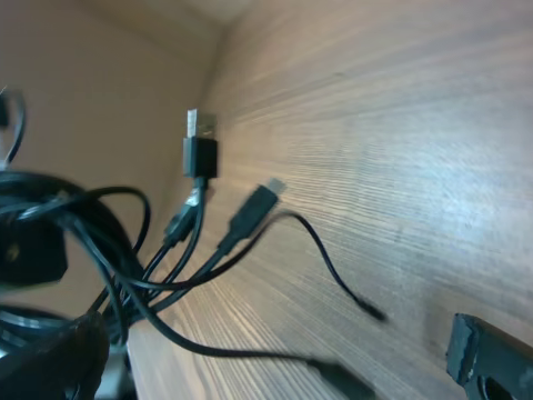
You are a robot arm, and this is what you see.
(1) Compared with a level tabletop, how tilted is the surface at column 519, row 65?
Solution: 0°.
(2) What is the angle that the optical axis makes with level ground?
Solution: 28°.
